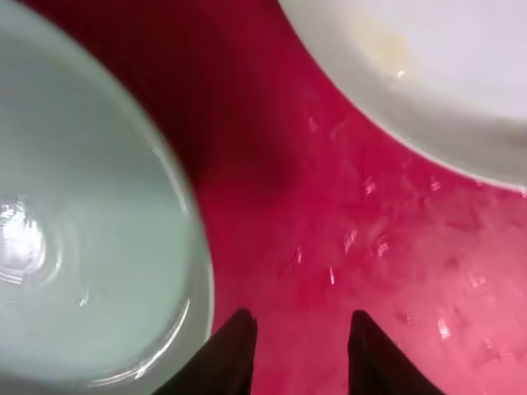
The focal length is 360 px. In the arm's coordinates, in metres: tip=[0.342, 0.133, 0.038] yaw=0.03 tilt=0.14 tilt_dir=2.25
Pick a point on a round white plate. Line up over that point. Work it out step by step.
Round white plate: pixel (501, 77)
Where the gripper would land: (308, 253)
Offset right in the picture ≈ 0.057 m
Offset up in the picture ≈ 0.064 m
Picture right, in the arm's axes = (cos(yaw), sin(yaw)) = (cos(0.03), sin(0.03)) = (1.000, 0.030)
Picture up, in the arm's axes = (-sin(yaw), cos(yaw)) = (-0.030, 1.000)
Move = offset right * picture right + offset up * picture up = 0.057 * (1.000, 0.030) + 0.064 * (-0.030, 1.000) = (0.055, 0.066) m
Goal = tip + move = (0.342, 0.133) + (0.055, 0.066) = (0.397, 0.199) m
Length of the move = sqrt(0.055^2 + 0.066^2) = 0.086 m
Already lined up (within 0.02 m)? 0.086 >= 0.02, so no
